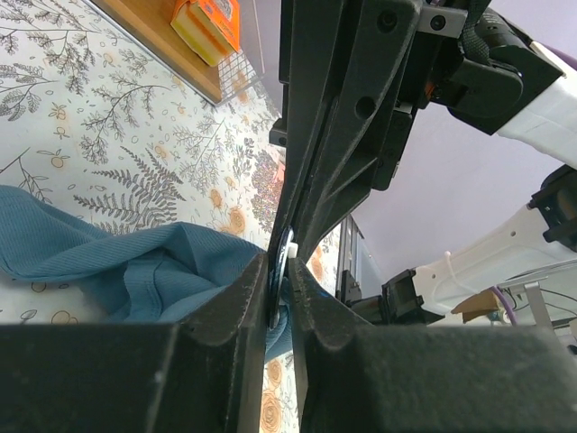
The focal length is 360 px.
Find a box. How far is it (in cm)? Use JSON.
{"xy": [207, 24], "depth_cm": 41.1}
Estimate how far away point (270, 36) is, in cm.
63.3
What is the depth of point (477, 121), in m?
0.258
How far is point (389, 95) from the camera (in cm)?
16.2
